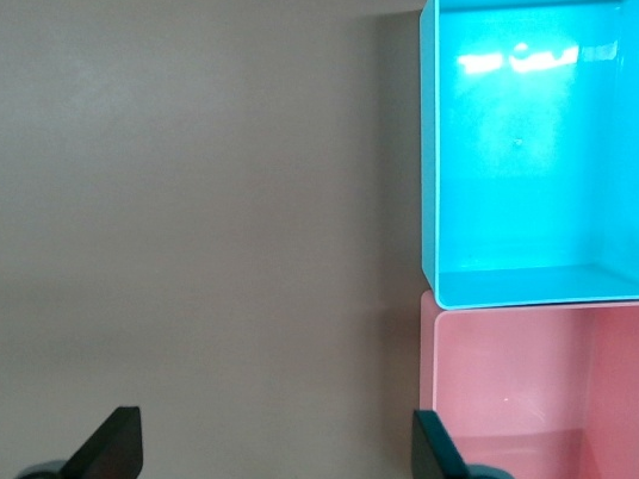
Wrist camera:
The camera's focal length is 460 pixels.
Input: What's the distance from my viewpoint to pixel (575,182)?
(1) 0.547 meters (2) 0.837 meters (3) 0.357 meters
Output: (1) 0.547 meters
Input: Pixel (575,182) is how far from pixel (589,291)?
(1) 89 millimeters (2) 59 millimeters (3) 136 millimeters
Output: (3) 136 millimeters
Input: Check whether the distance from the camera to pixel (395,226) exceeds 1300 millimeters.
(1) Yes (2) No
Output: (2) No
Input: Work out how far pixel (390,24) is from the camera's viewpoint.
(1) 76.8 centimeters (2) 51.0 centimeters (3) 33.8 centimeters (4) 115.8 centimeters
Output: (2) 51.0 centimeters
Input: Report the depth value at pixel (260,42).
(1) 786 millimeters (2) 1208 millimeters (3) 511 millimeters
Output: (3) 511 millimeters
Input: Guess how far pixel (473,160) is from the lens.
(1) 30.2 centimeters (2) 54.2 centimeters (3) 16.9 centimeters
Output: (2) 54.2 centimeters
